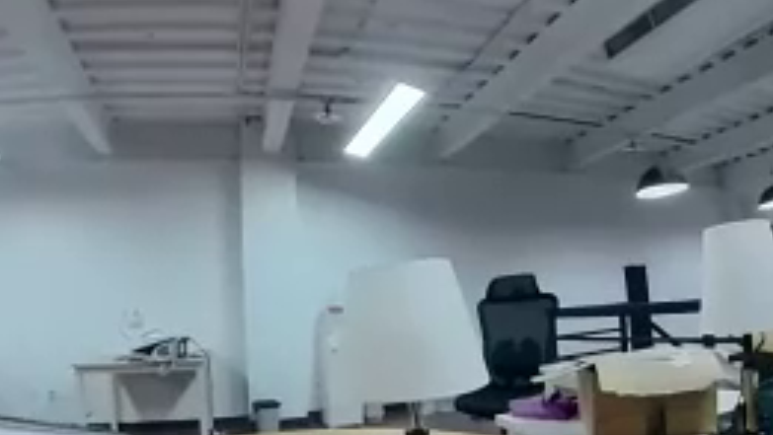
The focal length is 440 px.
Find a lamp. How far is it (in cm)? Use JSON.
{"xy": [410, 341], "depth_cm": 52.4}
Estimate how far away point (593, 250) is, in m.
4.97
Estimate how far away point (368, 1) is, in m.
2.64
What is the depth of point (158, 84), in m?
3.49
